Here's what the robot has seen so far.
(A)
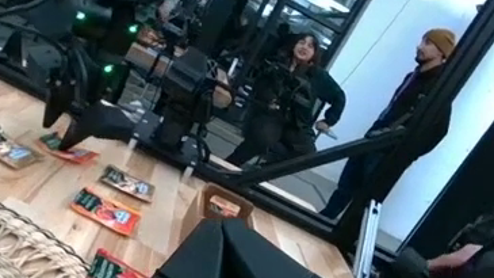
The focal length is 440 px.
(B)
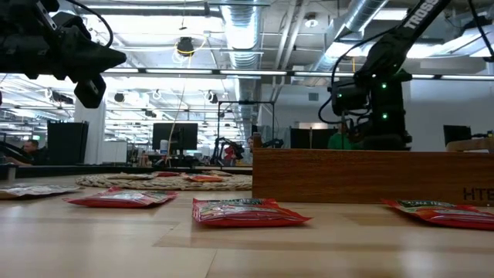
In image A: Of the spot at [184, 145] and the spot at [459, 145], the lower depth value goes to the spot at [184, 145].
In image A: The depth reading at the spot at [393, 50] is 338.6 cm.
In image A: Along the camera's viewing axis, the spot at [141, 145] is 74.5 cm out.
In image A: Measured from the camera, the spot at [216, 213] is 54.5 cm away.
